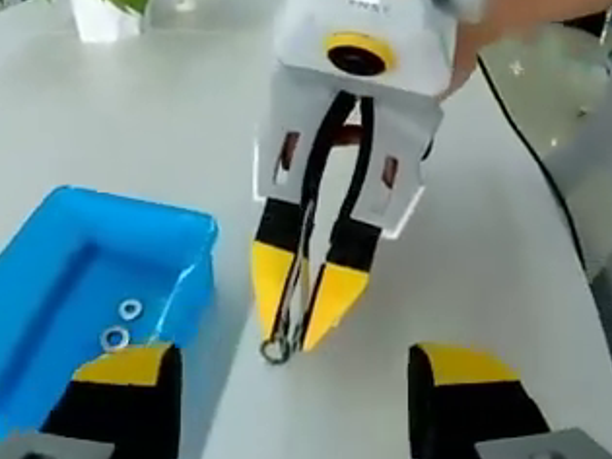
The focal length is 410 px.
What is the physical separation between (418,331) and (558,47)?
170.52 inches

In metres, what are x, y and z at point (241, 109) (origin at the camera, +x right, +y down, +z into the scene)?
(-0.069, -0.127, 0.424)

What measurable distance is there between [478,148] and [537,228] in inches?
4.67

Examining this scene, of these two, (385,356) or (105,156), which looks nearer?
(385,356)

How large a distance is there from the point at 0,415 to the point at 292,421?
6.57 inches

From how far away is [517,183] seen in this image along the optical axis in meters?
0.36

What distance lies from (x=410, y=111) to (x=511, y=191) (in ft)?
0.72

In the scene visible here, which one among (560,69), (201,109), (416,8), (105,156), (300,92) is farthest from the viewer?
(560,69)

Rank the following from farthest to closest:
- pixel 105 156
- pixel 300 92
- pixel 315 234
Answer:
pixel 105 156, pixel 315 234, pixel 300 92

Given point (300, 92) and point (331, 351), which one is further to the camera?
point (331, 351)

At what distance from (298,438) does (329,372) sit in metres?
0.04

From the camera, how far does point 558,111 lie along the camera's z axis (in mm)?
2211

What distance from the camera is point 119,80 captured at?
1.529 feet

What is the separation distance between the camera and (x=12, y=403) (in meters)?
0.18

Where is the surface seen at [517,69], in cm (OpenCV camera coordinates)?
(165.1, -116.6, 267.9)

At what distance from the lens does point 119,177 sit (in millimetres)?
331

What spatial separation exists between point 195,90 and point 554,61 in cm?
363.6

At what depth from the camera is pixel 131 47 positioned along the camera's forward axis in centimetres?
55.2

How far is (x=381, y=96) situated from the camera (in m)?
0.18

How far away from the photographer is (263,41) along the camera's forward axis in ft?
1.91

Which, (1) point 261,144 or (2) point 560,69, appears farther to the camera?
(2) point 560,69

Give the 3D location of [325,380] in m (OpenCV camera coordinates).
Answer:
(0.011, 0.085, 0.221)

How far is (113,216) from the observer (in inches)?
9.68
